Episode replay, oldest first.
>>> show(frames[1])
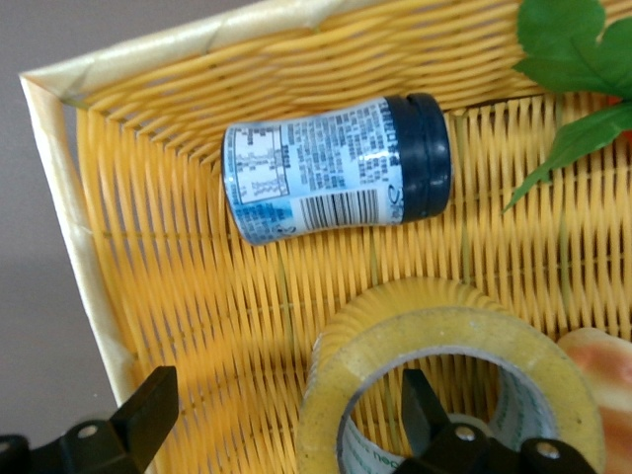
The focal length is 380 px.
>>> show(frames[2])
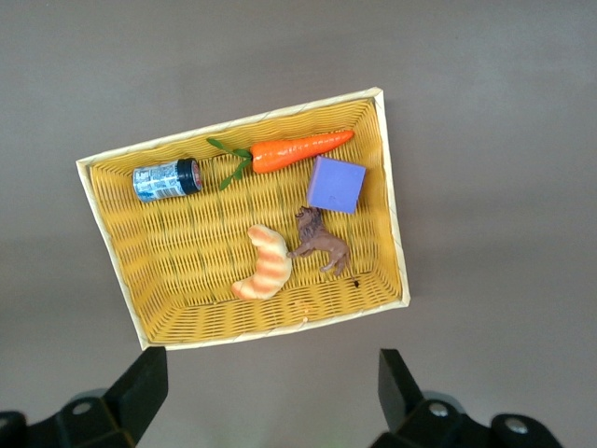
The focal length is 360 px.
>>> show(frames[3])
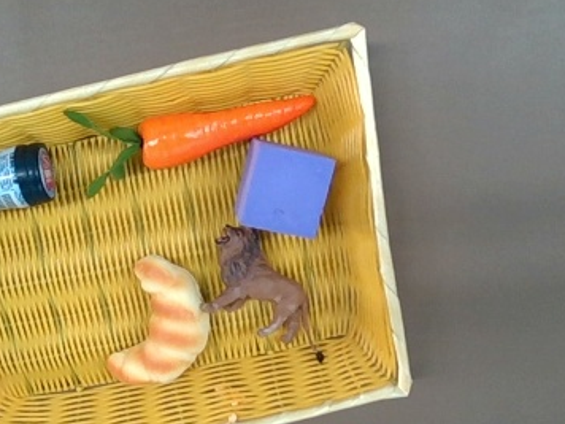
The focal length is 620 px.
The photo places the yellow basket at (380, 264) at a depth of 47.5 centimetres.
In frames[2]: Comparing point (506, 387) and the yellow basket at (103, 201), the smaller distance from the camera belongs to the yellow basket at (103, 201).
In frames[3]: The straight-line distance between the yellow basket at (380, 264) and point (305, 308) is 8.4 centimetres.
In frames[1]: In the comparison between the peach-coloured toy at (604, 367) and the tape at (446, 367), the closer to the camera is the peach-coloured toy.
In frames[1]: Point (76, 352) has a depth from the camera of 21.0 centimetres.
